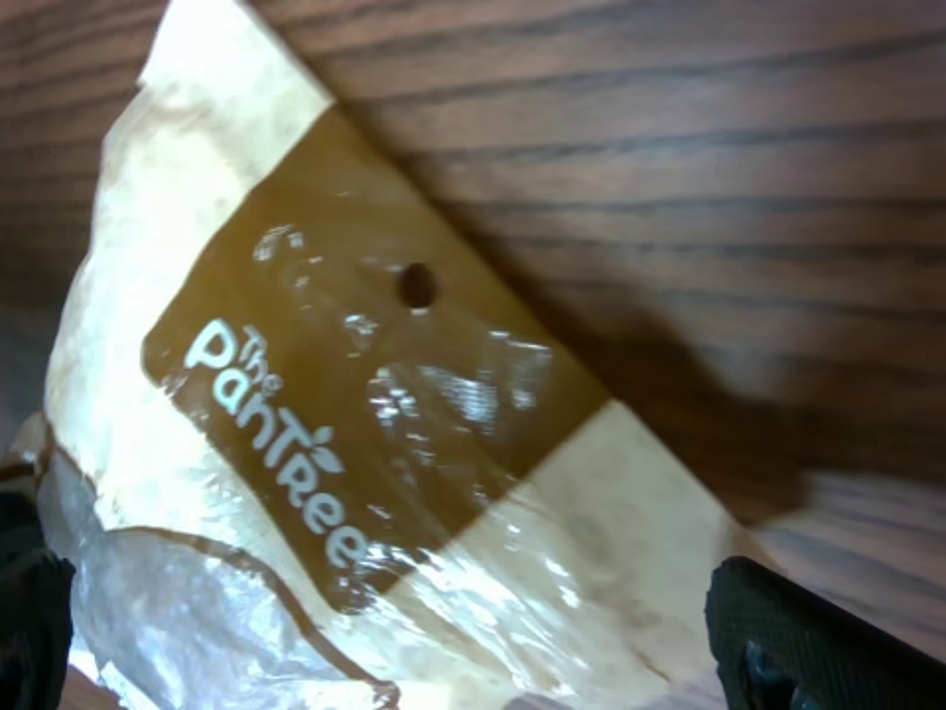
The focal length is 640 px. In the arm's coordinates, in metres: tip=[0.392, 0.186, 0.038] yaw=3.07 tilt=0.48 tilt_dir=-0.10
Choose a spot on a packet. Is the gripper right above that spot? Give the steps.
Packet: at (373, 519)
Spot straight below the gripper: (468, 495)
Error right in the image ≈ -0.017 m
Error up in the image ≈ -0.009 m
Image right, in the arm's axes = (cos(yaw), sin(yaw)) = (cos(3.07), sin(3.07)) = (-0.997, 0.072)
Image up, in the arm's axes = (-sin(yaw), cos(yaw)) = (-0.072, -0.997)
Move = error right · image right + error up · image up = -0.017 · (-0.997, 0.072) + (-0.009) · (-0.072, -0.997) = (0.018, 0.008) m
New position = tip + move = (0.392, 0.186) + (0.018, 0.008) = (0.410, 0.194) m
Distance to move = √(0.018² + 0.008²) = 0.01970 m
Lined up (within 0.02 m)? 0.01970 < 0.02, so yes
